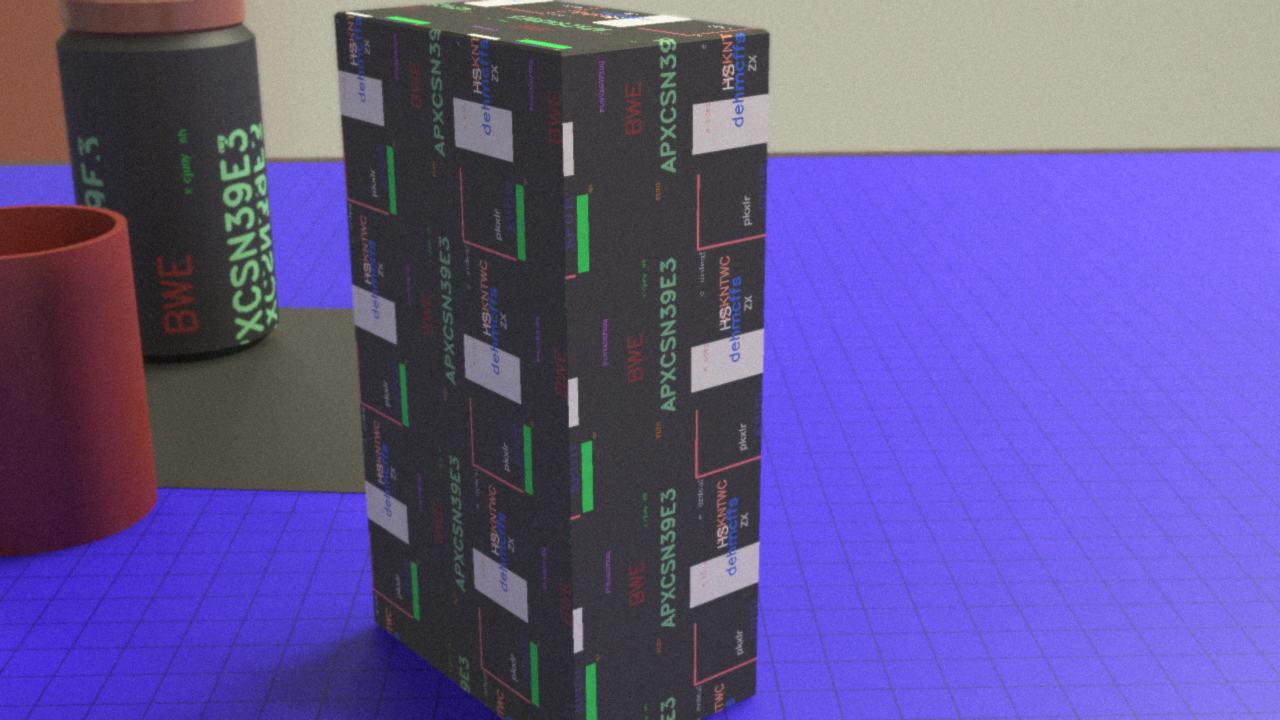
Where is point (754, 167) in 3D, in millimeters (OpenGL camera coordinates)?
(26, 43, -353)

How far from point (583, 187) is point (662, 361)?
48mm

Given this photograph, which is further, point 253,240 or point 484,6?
point 253,240

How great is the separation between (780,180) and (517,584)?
64.2cm

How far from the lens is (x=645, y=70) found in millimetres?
327

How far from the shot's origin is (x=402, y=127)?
368mm

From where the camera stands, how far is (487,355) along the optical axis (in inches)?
14.14

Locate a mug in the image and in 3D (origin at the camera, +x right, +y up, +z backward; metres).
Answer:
[69, 381], at (-0.171, -0.006, -0.470)

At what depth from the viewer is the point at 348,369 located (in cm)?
64.1

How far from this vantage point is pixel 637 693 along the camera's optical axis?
37.2cm

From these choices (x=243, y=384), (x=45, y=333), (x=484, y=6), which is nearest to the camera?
(x=484, y=6)

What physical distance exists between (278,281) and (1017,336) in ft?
1.158

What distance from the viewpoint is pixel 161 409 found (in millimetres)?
598

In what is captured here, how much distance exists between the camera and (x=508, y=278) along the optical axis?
34.5cm

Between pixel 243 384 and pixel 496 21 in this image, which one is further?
pixel 243 384

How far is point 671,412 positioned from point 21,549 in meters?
0.235

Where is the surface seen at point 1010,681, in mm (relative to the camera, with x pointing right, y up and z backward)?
(96, -83, -407)

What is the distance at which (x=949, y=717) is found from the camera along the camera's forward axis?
39.0 cm
